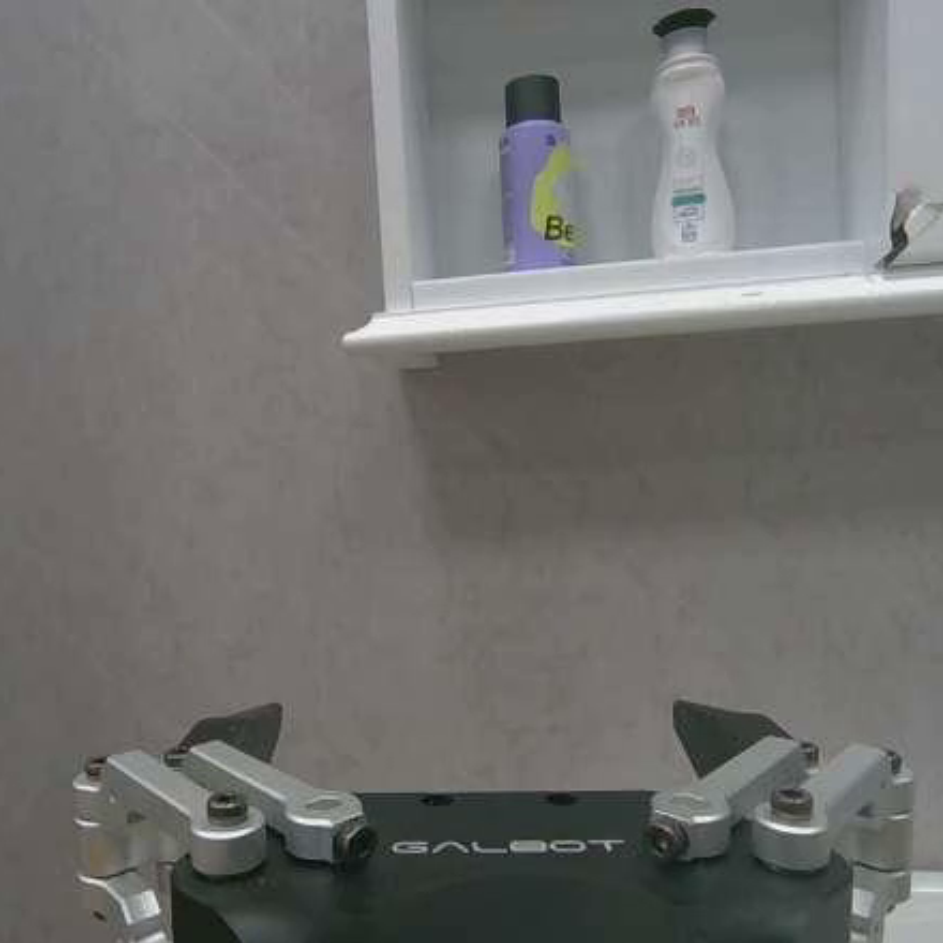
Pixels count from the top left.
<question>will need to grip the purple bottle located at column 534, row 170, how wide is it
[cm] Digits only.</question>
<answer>4.2</answer>
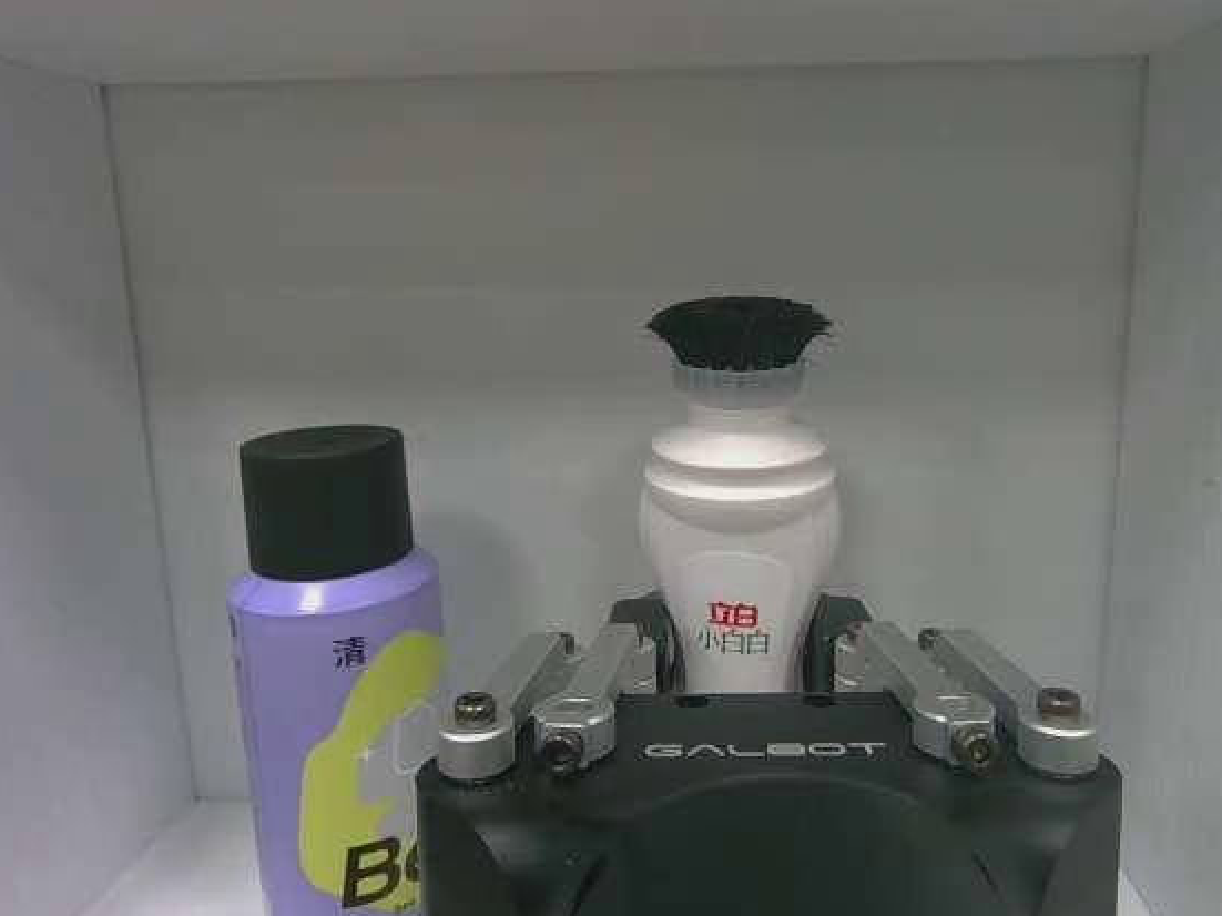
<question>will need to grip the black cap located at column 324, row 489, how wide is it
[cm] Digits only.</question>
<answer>3.1</answer>
